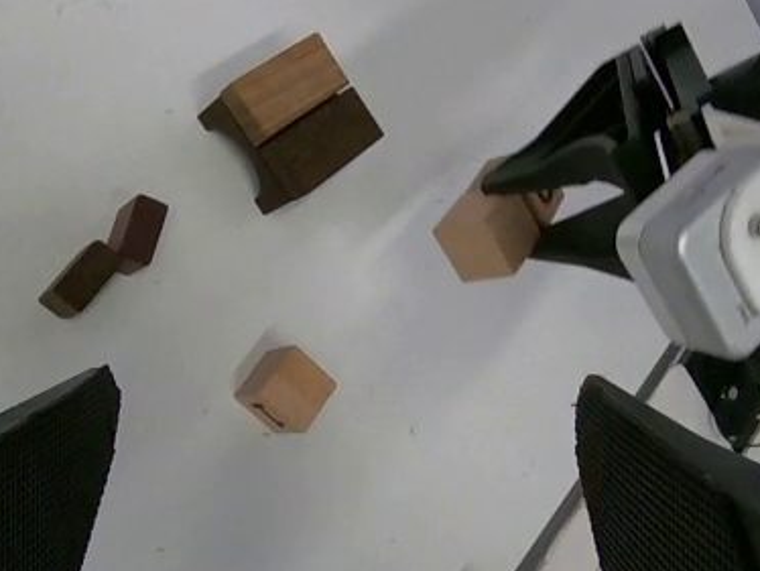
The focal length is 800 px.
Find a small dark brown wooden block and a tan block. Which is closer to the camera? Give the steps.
Small dark brown wooden block: pixel (139, 224), depth ≈ 34.0 cm
Tan block: pixel (301, 78), depth ≈ 37.9 cm
Compare the depths: 34.0 < 37.9
Answer: small dark brown wooden block
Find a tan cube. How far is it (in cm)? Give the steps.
Location: (287, 389)
Endpoints: (259, 365), (316, 417)
Apparent size = sqrt((316 - 259)^2 + (417 - 365)^2) = 77 px
Physical size ≈ 3.7 cm
Depth = focal length * physical size / apparent size = 800 * 3.7 / 77 = 38.4 cm
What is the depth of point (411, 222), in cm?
46.1
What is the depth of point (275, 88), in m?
0.370
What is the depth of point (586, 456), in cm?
13.9
